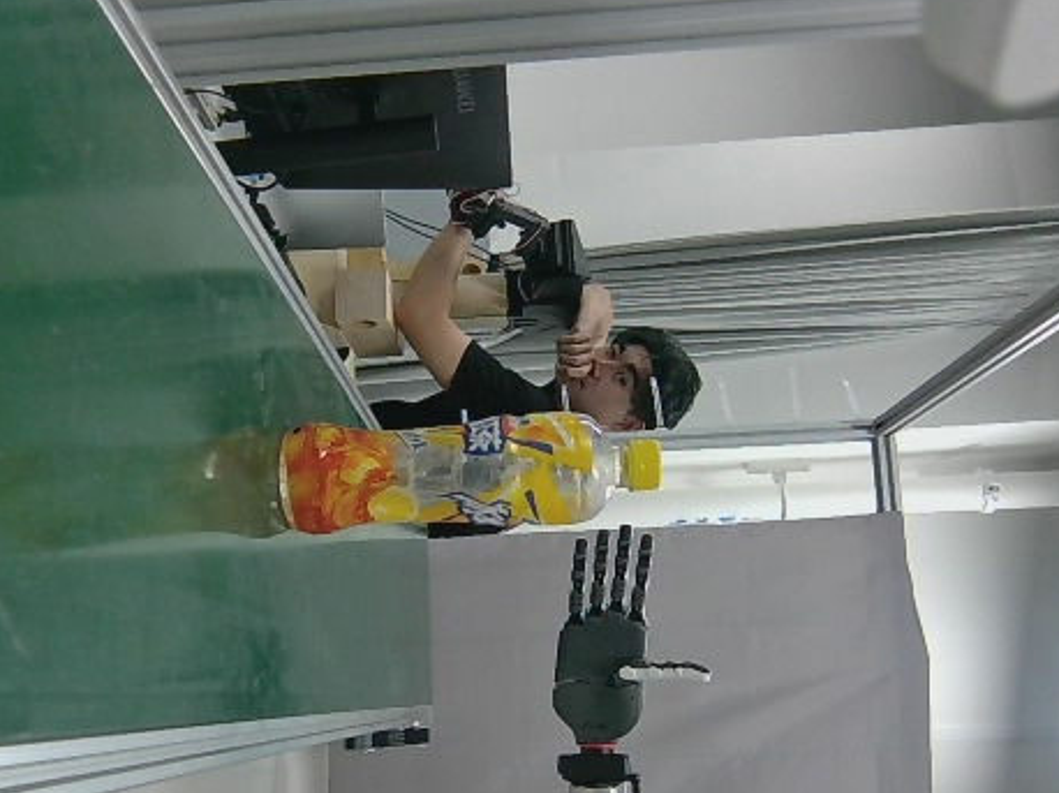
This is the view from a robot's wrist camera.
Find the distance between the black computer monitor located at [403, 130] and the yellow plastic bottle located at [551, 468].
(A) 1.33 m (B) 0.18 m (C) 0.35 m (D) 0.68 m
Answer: (D)
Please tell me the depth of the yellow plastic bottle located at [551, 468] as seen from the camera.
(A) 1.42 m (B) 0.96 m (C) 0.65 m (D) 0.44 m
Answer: (C)
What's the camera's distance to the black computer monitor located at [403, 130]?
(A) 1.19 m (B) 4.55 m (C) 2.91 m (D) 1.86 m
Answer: (A)
